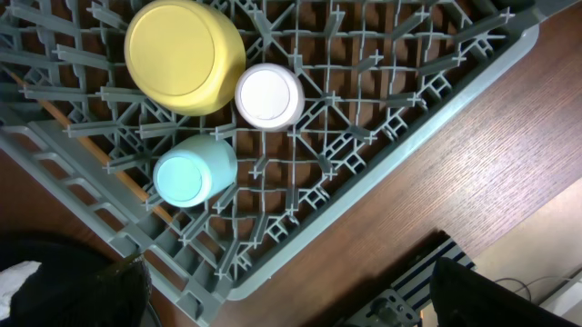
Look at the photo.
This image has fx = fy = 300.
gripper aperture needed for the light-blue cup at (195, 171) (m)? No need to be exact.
0.06 m

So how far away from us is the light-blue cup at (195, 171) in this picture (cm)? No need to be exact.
28 cm

